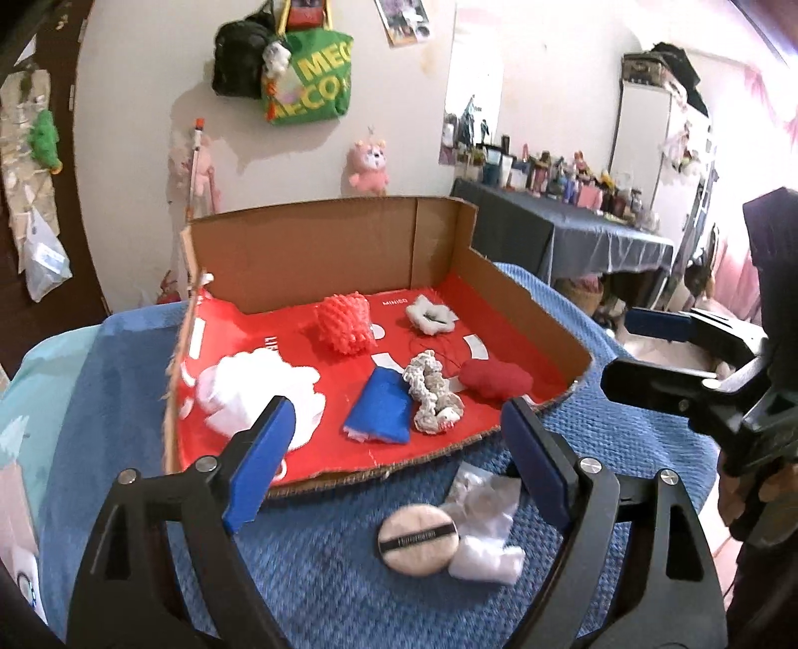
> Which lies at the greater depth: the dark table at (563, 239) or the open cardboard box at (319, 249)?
I'd go with the dark table.
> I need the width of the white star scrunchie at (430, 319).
Probably around 6.4 centimetres.
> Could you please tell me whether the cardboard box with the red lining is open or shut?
It is open.
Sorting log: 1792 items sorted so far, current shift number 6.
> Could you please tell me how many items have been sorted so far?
1792 items
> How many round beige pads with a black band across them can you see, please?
There is one round beige pad with a black band.
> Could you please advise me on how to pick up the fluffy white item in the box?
Close the gripper gently around its middle and lift slowly, so the soft material isn't crushed or snagged.
